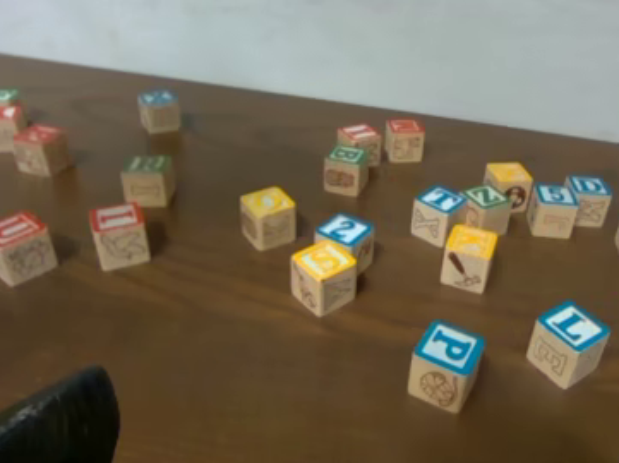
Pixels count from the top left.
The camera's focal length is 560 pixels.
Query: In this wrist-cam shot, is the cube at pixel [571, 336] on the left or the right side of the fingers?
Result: right
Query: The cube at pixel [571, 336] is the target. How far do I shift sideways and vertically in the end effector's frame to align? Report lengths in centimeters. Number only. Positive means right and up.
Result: [9.6, -11.5]
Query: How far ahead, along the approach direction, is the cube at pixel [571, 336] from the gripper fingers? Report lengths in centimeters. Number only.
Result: 17.5
